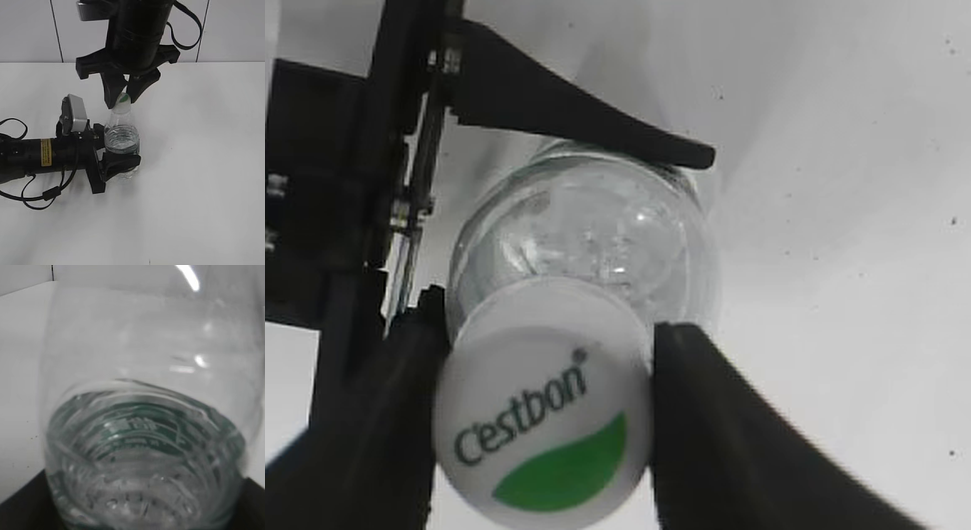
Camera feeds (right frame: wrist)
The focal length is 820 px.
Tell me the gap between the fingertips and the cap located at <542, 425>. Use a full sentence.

The cap located at <542, 425> is located 0.007 metres from the end effector's fingertips.

